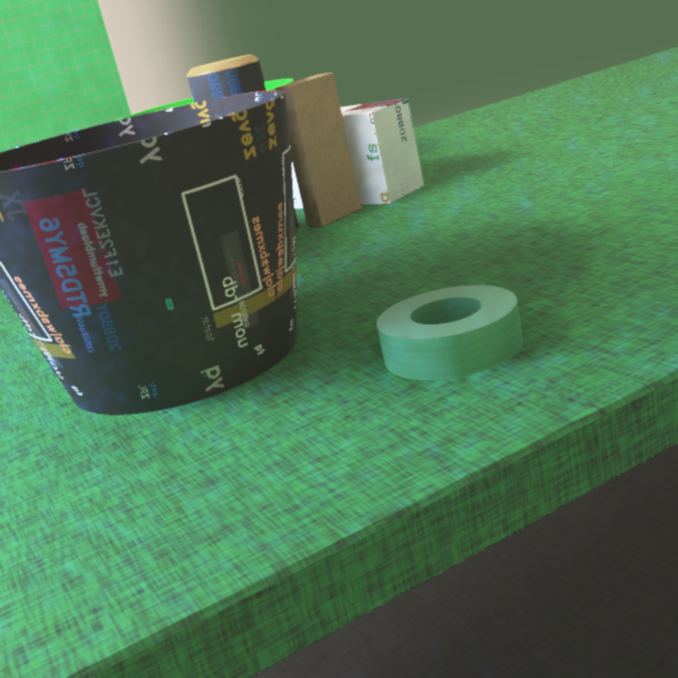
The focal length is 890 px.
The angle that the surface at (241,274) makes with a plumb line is 11°.
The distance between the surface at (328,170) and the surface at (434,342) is 0.344 m.
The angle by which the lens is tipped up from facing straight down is 70°.
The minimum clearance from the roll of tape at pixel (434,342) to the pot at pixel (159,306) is 0.050 m.
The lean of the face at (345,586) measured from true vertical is 0°.
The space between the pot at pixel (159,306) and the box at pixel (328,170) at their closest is 0.167 m.
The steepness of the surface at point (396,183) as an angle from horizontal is 90°.
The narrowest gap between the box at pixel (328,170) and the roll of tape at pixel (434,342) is 0.273 m.
